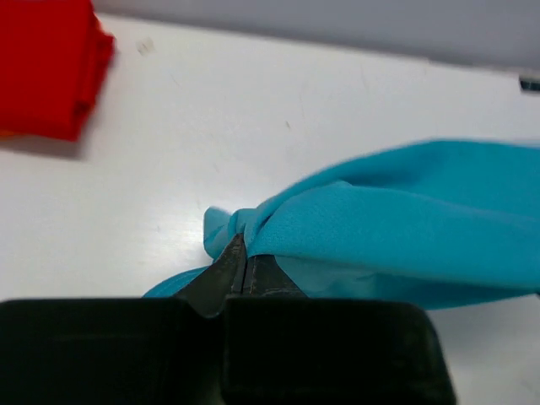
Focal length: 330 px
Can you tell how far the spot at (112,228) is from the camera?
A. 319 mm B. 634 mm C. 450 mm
C.
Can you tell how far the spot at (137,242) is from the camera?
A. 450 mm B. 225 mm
A.
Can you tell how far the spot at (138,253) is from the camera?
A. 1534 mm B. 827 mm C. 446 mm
C.
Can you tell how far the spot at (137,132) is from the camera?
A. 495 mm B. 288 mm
A.
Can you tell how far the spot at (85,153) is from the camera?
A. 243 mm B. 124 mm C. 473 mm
C.
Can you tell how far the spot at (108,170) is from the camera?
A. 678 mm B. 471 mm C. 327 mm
B.
